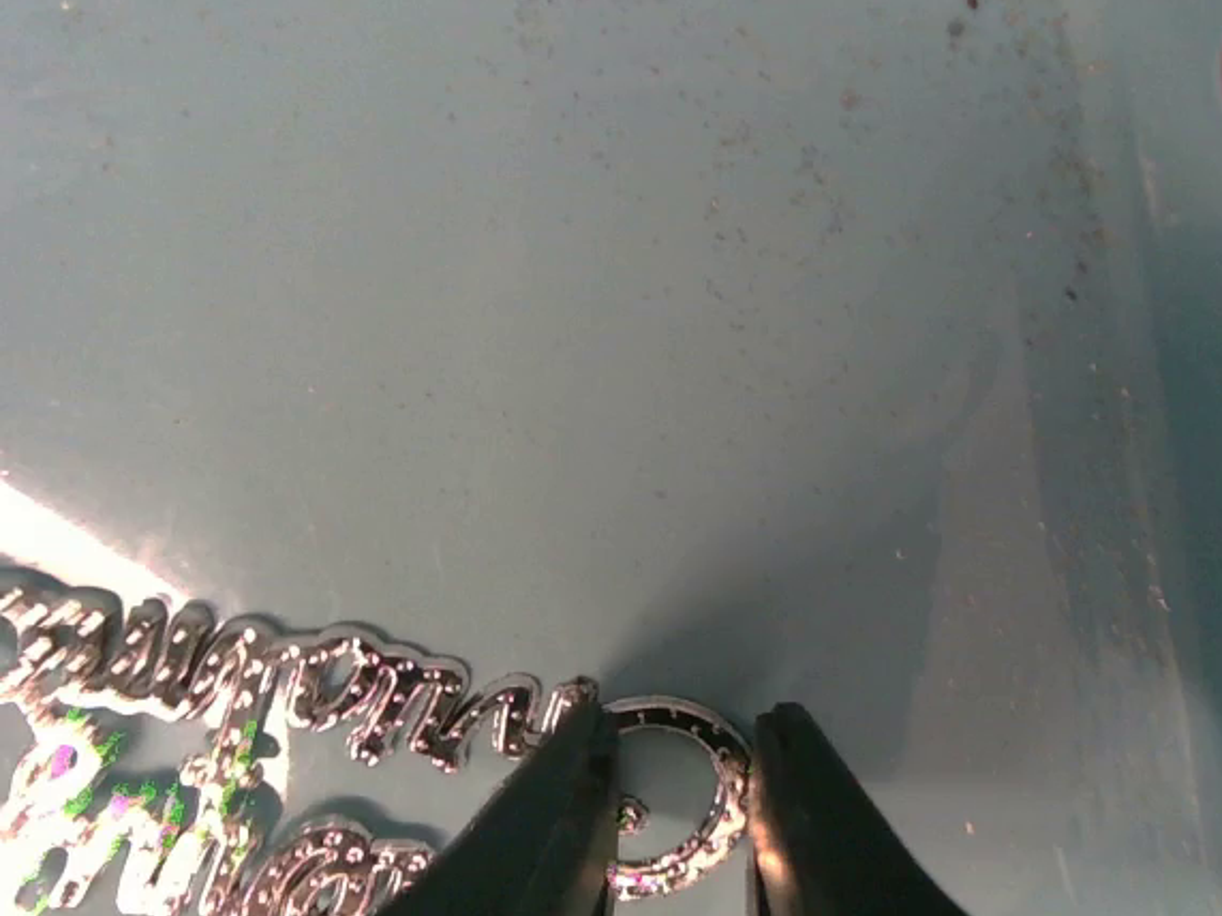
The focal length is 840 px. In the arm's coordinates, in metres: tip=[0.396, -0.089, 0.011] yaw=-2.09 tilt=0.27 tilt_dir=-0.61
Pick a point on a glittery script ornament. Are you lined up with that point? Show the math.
Glittery script ornament: at (187, 666)
Spot straight below the gripper: (697, 734)
Offset right in the picture ~ -0.057 m
Offset up in the picture ~ 0.009 m
Picture right, in the arm's axes = (cos(yaw), sin(yaw)) = (cos(-2.09), sin(-2.09)) = (-0.496, -0.868)
Picture up, in the arm's axes = (-sin(yaw), cos(yaw)) = (0.868, -0.496)
Move = offset right * picture right + offset up * picture up = -0.057 * (-0.496, -0.868) + 0.009 * (0.868, -0.496) = (0.036, 0.045) m
Target = tip + move = (0.396, -0.089) + (0.036, 0.045) = (0.432, -0.044) m
Distance to move = sqrt(0.036**2 + 0.045**2) = 0.058 m
Lined up (within 0.02 m)? 0.058 >= 0.02, so no
